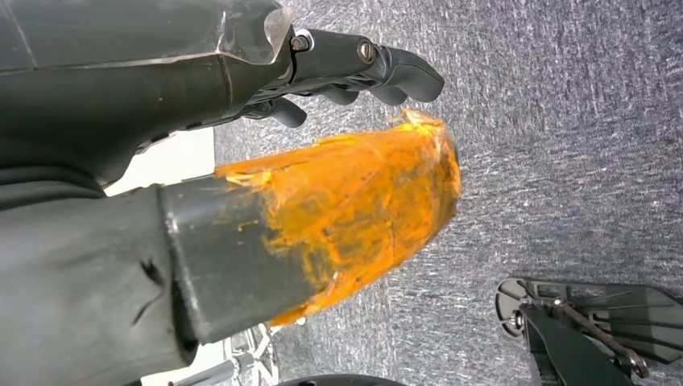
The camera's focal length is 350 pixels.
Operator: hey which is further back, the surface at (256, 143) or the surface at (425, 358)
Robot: surface at (256, 143)
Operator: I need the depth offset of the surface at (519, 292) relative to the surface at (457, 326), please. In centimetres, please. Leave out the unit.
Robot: -8.7
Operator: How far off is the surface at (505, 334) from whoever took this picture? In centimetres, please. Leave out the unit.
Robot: 58.5
